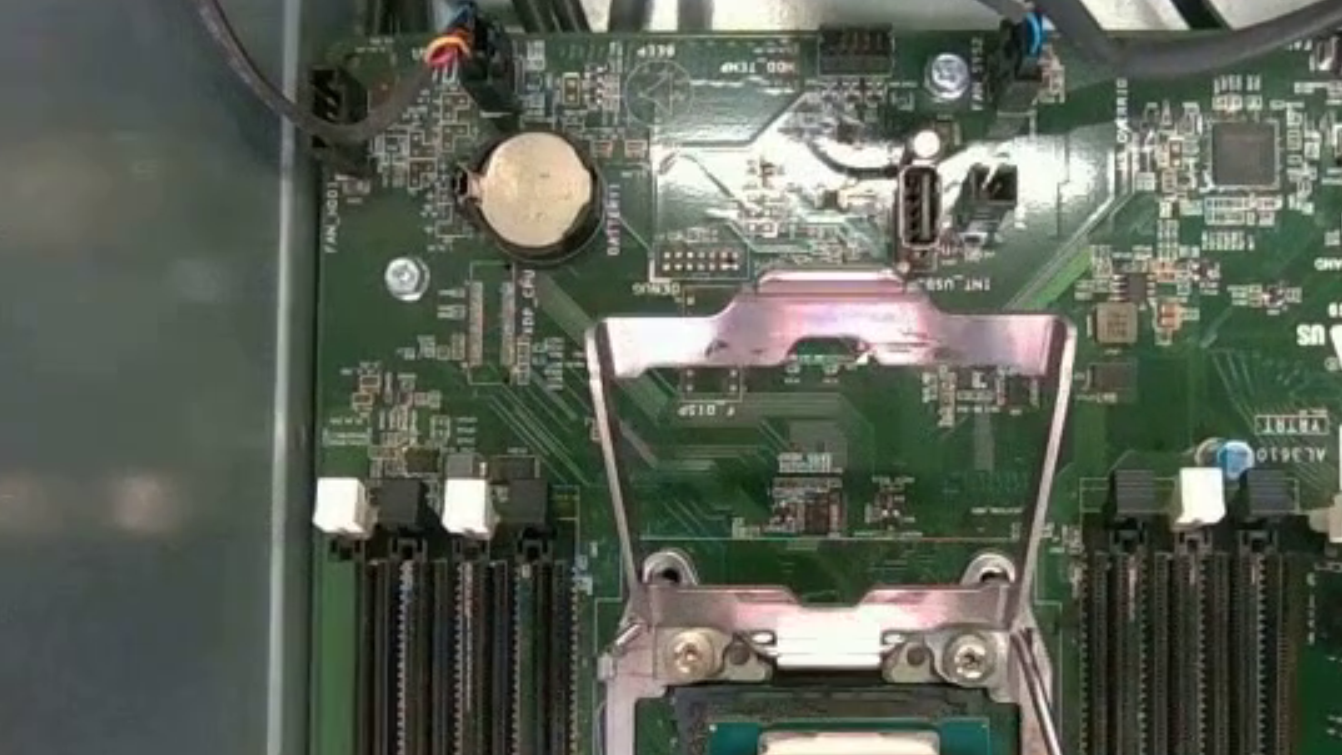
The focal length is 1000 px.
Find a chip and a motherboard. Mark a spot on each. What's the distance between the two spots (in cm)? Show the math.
Chip: at (1243, 148), depth ~ 17.1 cm
Motherboard: at (1310, 593), depth ~ 15.9 cm
Offset across the image ~ 7.6 cm
Depth offset = 17.1 - 15.9 = 1.2 cm
Straight-line distance = sqrt(offset across the image**2 + depth offset**2) = sqrt(7.6**2 + 1.2**2) = 7.7 cm
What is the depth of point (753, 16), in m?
0.188
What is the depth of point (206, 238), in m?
0.147
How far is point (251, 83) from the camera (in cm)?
14.6
